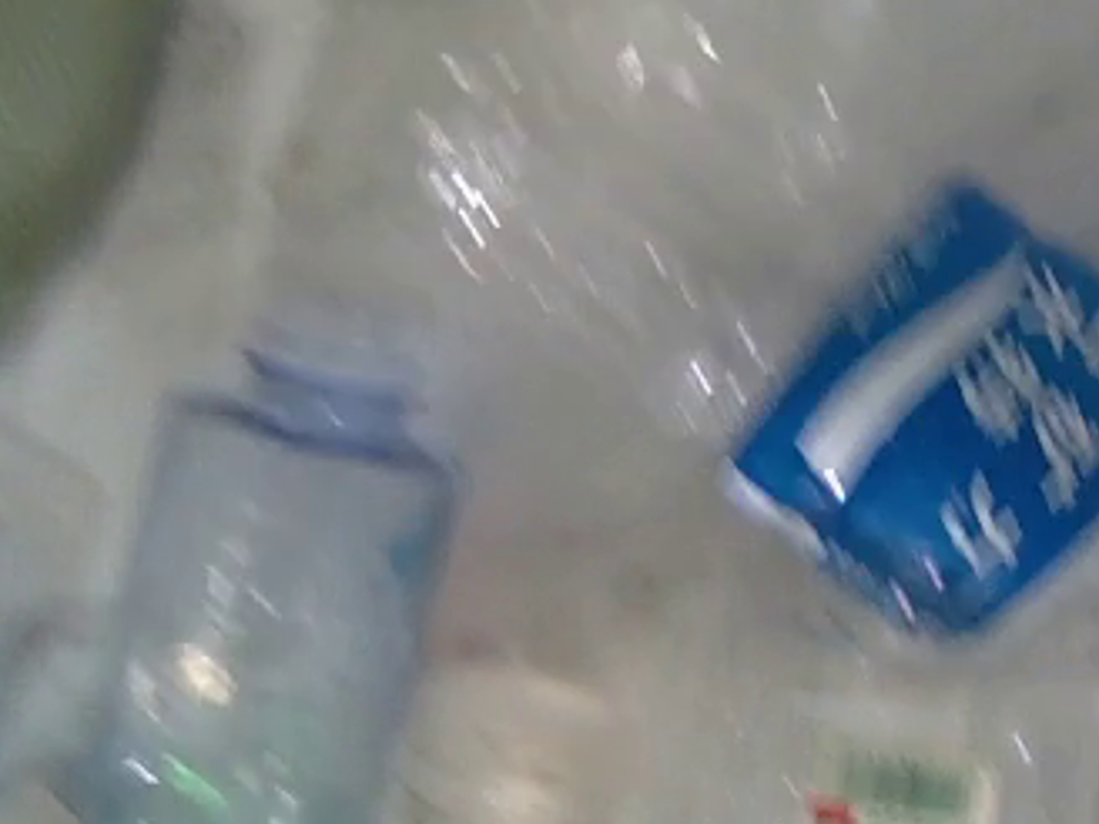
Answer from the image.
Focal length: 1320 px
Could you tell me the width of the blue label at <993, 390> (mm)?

45 millimetres or so.

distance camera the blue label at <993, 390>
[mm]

I'd say 180 millimetres.

